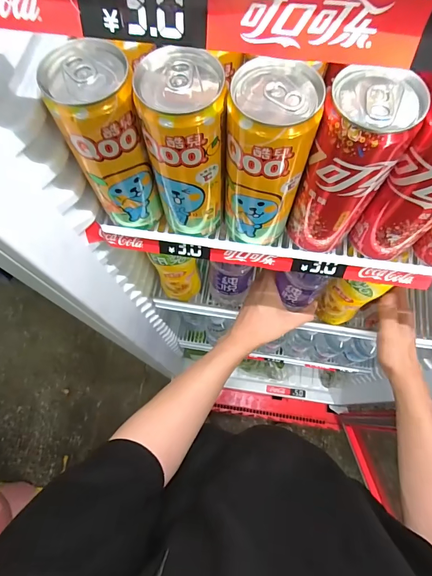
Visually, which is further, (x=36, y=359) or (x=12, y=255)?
(x=36, y=359)

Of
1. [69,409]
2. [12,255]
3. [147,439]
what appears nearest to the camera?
[12,255]

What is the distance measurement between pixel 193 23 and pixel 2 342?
1.966m

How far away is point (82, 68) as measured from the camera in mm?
203

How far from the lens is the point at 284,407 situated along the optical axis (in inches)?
48.28

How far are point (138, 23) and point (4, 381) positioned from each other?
1820 millimetres

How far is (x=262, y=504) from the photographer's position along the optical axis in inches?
12.58

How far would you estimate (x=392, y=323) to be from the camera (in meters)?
0.448

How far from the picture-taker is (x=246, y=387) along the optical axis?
1.172m

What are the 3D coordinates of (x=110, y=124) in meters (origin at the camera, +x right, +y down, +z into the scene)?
(-0.064, -0.099, 0.210)

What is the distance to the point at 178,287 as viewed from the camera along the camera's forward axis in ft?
1.685

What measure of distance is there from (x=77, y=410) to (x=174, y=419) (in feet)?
4.398

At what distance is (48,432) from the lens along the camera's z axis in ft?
5.124

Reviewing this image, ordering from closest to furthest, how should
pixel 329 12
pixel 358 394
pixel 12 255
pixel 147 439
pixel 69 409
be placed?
pixel 329 12, pixel 12 255, pixel 147 439, pixel 358 394, pixel 69 409

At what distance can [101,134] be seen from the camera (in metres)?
0.214

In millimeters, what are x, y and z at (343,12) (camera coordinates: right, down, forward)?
(44, -95, 120)

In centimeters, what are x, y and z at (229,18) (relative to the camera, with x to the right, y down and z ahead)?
(0.5, -9.8, 12.6)

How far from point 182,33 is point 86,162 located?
139 millimetres

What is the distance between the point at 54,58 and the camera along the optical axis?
20.9cm

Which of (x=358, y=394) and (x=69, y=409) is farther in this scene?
(x=69, y=409)

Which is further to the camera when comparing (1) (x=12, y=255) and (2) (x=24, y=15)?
(1) (x=12, y=255)

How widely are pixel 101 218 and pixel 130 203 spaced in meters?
0.065

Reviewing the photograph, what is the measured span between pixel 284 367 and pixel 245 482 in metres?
0.689
